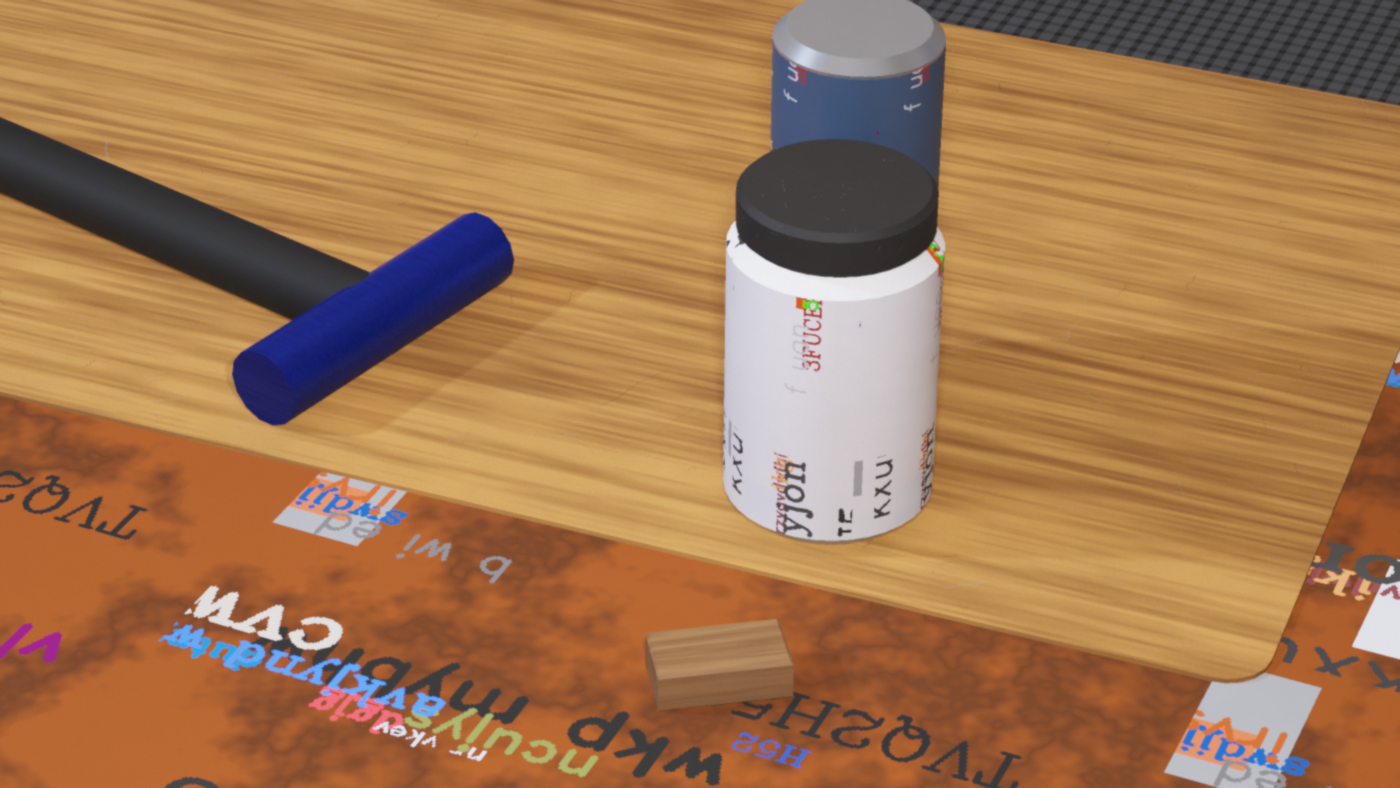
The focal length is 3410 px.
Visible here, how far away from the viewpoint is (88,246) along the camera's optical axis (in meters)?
1.188

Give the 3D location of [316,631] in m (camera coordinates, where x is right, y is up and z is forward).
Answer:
(-0.113, -0.070, 1.007)

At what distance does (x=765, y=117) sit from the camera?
4.166ft

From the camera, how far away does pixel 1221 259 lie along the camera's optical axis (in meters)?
1.186

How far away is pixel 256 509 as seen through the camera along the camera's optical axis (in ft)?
3.475

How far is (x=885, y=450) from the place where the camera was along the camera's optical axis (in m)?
1.021

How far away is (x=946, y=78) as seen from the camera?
129.7 cm

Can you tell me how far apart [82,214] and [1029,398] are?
33.4 centimetres

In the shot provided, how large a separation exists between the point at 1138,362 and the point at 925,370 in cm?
13.7

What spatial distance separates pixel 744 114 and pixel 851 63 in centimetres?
25.1

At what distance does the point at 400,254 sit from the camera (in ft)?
3.734

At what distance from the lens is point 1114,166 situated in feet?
4.070

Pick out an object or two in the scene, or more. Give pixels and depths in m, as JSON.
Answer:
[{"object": "block", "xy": [719, 664], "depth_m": 0.974}, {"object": "hammer", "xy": [267, 270], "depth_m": 1.136}]

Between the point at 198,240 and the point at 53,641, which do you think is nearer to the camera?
the point at 53,641

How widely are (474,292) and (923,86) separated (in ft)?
0.630

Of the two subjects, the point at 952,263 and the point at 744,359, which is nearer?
the point at 744,359

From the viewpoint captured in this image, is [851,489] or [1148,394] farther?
[1148,394]

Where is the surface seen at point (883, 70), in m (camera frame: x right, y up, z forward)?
(0.055, 0.097, 1.022)
